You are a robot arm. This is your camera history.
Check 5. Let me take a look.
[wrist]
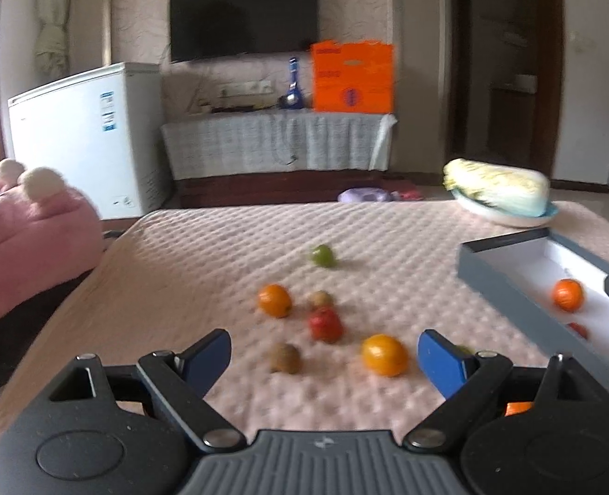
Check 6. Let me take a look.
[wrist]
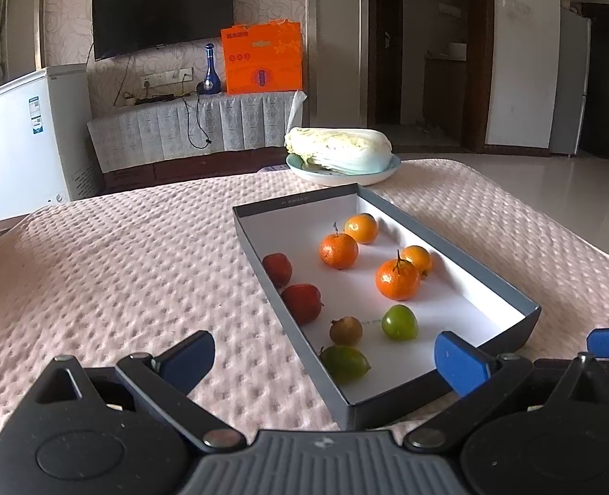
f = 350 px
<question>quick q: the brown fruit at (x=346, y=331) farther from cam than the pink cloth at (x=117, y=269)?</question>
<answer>nope</answer>
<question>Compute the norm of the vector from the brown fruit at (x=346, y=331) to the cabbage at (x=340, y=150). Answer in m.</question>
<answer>0.386 meters</answer>
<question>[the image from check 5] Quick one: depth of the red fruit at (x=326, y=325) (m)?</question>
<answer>0.289 meters</answer>
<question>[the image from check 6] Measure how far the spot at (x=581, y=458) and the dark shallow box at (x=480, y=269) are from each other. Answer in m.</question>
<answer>0.266 meters</answer>
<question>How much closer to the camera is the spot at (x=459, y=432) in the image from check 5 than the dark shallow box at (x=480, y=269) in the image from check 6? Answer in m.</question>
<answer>0.223 meters</answer>
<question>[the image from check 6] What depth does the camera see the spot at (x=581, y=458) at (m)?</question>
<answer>0.038 meters</answer>
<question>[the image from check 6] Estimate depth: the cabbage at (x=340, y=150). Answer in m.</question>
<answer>0.565 meters</answer>
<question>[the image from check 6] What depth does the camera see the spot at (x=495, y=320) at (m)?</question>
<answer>0.269 meters</answer>
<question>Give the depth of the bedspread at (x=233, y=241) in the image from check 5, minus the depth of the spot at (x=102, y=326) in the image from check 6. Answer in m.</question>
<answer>0.188 meters</answer>
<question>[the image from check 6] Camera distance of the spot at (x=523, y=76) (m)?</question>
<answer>2.169 meters</answer>
